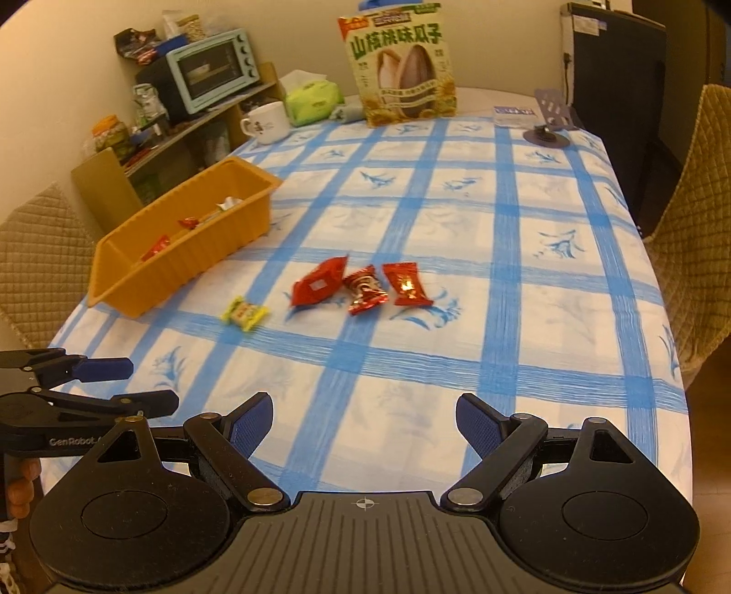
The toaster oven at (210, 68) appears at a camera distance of 40.3 inches.
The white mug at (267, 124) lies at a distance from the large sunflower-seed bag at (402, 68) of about 12.1 inches.
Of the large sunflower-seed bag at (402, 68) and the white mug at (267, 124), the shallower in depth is the large sunflower-seed bag.
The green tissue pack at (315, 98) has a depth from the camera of 26.9 inches.
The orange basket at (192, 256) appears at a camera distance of 14.0 inches.
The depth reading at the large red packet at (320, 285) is 11.7 inches.
